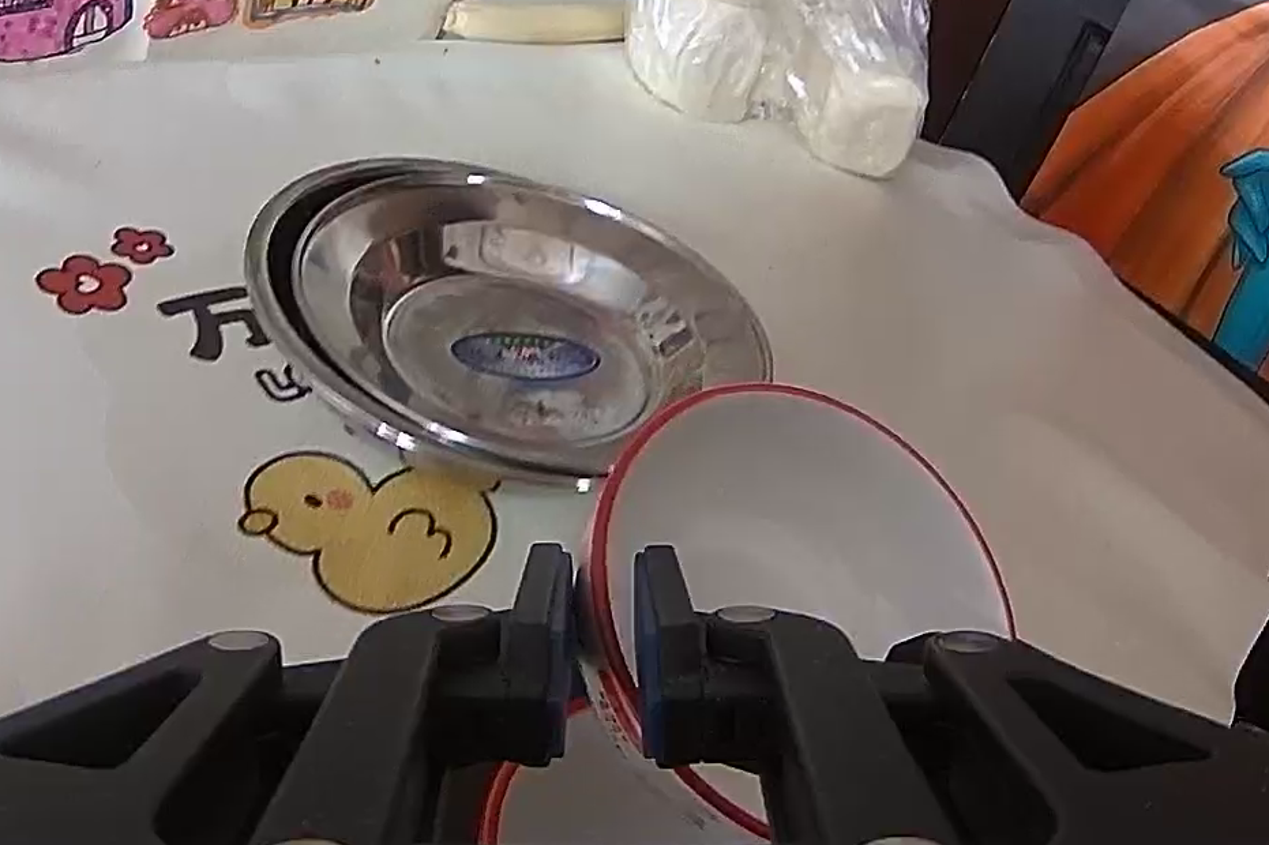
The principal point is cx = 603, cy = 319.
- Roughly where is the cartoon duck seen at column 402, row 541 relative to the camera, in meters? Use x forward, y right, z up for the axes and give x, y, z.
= (0.269, -0.055, -0.058)
